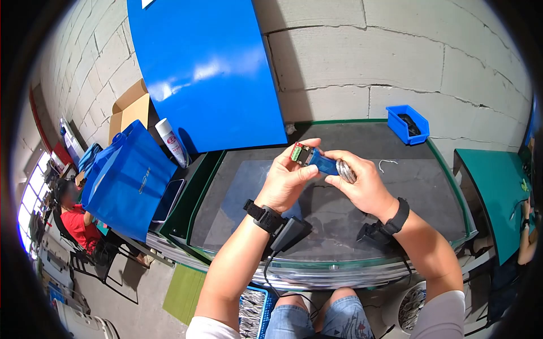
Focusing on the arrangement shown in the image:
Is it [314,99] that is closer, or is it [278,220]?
[278,220]

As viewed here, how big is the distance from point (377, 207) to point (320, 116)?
43.2 centimetres

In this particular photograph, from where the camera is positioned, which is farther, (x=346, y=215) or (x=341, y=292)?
(x=341, y=292)

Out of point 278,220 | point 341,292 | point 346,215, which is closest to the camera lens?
point 278,220

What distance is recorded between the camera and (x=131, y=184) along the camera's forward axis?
1.180 ft

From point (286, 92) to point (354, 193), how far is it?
1.412 feet

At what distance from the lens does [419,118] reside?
0.414 metres

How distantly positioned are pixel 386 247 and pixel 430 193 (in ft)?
0.659

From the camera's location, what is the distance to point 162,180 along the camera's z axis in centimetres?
50.1

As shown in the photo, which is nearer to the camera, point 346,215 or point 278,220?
point 278,220

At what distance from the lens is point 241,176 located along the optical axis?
0.478 m

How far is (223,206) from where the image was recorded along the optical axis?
415 millimetres

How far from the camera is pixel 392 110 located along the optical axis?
0.470 meters

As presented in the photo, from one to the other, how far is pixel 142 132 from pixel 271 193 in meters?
0.514

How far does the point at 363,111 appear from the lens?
1.737 feet

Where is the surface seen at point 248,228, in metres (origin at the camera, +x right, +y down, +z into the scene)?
(-0.053, 0.095, 0.272)

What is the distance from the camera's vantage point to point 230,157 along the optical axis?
1.823ft

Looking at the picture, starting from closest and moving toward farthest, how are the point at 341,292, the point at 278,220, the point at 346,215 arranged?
the point at 278,220
the point at 346,215
the point at 341,292

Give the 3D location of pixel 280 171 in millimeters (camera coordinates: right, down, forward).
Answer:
(-1, 0, 275)

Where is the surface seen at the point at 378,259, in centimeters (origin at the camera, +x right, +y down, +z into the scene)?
(17.9, 16.3, 25.2)

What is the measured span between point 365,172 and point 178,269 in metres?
1.688

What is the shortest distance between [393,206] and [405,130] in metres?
0.319

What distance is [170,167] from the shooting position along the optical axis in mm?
564
